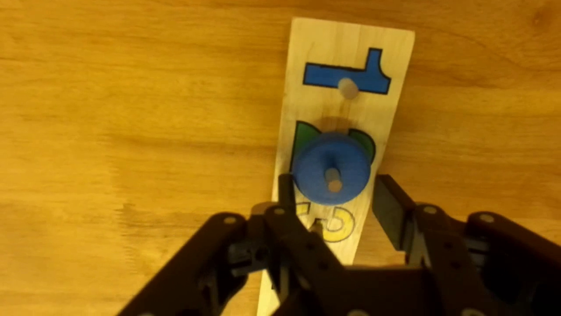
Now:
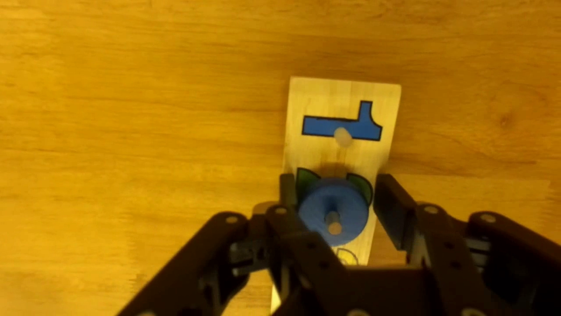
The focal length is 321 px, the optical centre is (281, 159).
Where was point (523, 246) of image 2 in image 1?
on the gripper
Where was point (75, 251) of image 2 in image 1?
[53, 179]
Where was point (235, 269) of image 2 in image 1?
on the gripper
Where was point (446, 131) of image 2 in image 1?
[469, 32]
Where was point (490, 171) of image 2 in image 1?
[515, 81]
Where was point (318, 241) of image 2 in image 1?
on the gripper
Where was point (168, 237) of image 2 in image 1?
[154, 162]
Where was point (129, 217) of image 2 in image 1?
[110, 140]
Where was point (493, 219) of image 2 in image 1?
on the gripper
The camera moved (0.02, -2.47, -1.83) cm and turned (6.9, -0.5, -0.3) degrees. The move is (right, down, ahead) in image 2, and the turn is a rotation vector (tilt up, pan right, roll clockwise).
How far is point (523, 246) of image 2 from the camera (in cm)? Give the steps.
In image 1: it moves with the camera, so can't triangulate
Depth by eye ≈ 10.3 cm
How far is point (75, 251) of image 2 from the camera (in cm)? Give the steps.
In image 1: (53, 179)
Lens distortion: small
Without the rotation = (53, 179) rotated by (-6.9, 0.5, 0.3) degrees = (54, 217)
Disparity in y = 217 - 251 = -34 px
Pixels from centre = 217 - 159 = 58 px
Depth = (focal length · move down - pixels from centre · move ahead) / disparity = (321 · (-2.47) - 58 · (-1.83)) / (-34) = (-792.87 - (-106.14)) / (-34) = -686.73 / (-34) = 20.2 cm
